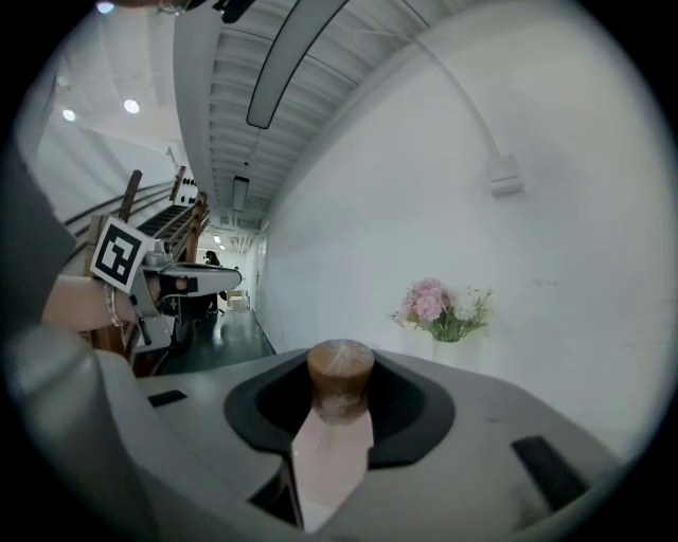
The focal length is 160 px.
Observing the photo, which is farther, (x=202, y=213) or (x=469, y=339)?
(x=202, y=213)

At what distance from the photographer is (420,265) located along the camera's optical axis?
0.486 meters

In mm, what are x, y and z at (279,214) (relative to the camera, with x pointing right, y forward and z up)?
(-918, 2258, 816)

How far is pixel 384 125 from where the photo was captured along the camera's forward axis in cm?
63.3

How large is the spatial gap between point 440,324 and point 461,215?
327 millimetres

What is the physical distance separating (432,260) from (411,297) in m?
0.221

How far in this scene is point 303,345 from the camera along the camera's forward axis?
3.875 ft

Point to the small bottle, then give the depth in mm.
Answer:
[340,382], 79 mm

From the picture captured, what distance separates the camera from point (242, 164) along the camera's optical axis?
1.879 m

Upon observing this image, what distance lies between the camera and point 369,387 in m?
0.087

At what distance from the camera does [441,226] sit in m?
0.433

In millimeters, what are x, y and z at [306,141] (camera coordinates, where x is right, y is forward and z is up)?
(-387, 1550, 1479)

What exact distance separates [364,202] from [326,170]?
60.0cm

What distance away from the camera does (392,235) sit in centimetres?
58.5

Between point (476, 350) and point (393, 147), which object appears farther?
point (393, 147)

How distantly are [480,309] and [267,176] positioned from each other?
2920 millimetres

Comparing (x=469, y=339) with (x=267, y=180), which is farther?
(x=267, y=180)

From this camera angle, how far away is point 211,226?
383.0 centimetres
